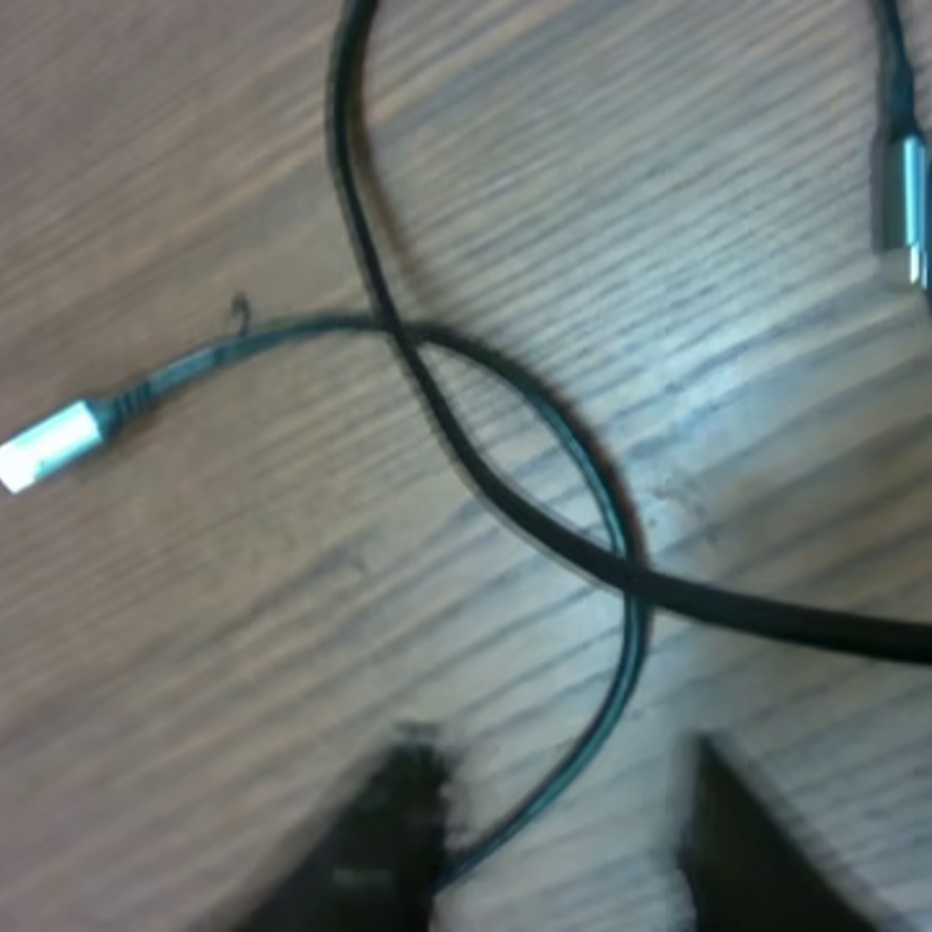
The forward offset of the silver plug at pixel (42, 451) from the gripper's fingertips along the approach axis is 5.1 in.
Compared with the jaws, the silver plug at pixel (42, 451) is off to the left.
